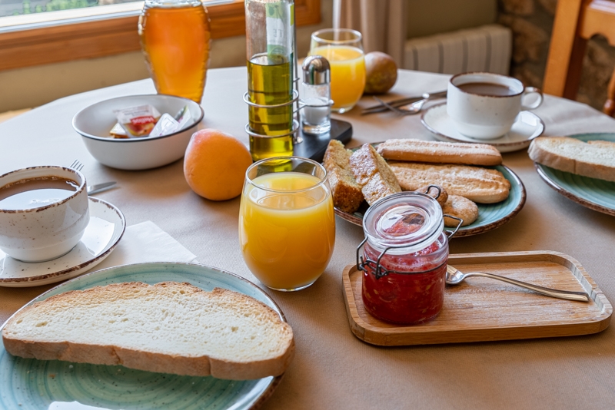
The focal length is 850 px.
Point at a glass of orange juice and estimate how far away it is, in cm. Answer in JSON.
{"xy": [287, 221], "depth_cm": 71.0}
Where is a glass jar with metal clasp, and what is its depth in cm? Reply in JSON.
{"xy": [404, 258], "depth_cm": 67.7}
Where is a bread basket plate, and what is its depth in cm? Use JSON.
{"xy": [485, 210], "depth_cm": 85.5}
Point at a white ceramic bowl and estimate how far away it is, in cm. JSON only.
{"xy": [135, 147], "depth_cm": 92.7}
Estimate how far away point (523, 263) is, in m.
0.772
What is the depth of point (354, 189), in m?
0.828
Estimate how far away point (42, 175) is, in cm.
79.5
